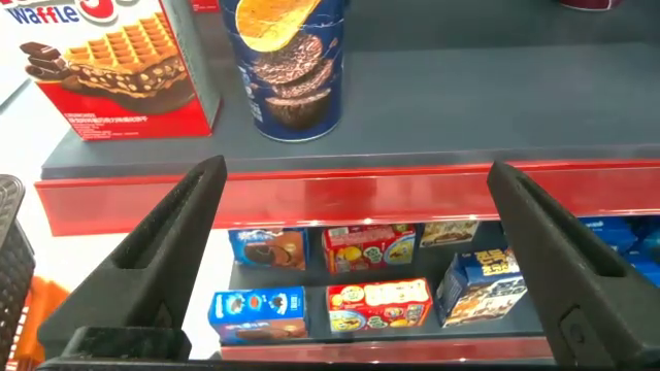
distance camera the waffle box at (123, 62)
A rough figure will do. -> 0.20 m
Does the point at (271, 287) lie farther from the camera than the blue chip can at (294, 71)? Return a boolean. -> true
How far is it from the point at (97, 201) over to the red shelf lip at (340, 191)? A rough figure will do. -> 0.16 m
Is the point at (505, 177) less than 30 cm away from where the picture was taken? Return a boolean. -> true
